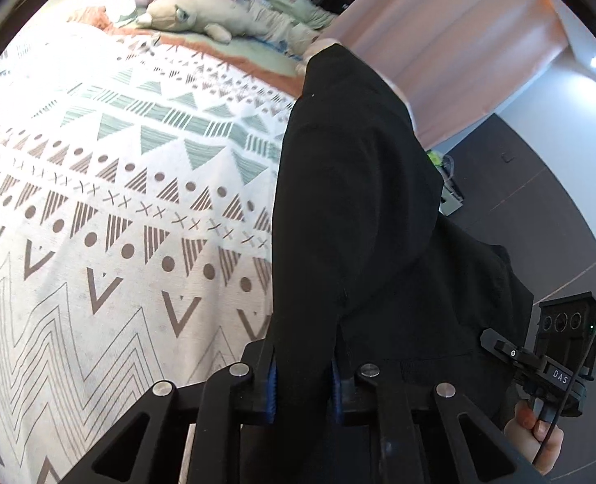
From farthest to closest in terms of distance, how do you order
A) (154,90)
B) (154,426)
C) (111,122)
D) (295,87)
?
1. (295,87)
2. (154,90)
3. (111,122)
4. (154,426)

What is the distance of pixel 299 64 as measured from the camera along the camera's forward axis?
39.17 inches

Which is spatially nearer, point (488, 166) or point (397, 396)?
point (397, 396)

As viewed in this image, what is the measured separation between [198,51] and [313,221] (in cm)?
68.3

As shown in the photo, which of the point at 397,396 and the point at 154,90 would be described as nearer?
the point at 397,396

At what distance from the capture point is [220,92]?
0.455 m

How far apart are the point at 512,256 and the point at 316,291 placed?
5.537 feet

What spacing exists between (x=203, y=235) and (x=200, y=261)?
0.105 feet

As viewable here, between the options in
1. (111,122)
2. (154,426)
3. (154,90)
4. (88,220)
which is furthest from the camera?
(154,90)

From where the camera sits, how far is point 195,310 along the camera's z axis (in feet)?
0.699

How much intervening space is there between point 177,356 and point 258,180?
26.7cm

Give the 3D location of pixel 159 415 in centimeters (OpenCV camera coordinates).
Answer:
(-3.8, 4.6, 4.9)

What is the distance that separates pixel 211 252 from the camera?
10.00 inches

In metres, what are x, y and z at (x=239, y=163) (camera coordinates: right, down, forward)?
(-0.088, -0.119, 0.364)

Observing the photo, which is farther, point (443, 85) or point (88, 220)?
point (443, 85)

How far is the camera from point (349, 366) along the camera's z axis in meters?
0.078

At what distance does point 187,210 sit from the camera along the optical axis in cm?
26.8

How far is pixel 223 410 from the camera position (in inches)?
2.12

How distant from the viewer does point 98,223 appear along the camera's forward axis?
193 millimetres

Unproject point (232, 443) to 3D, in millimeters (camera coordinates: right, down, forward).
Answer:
(-16, 48, 45)

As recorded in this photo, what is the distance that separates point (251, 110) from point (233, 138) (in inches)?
5.27

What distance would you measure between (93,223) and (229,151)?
236 mm

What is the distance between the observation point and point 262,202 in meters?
0.345
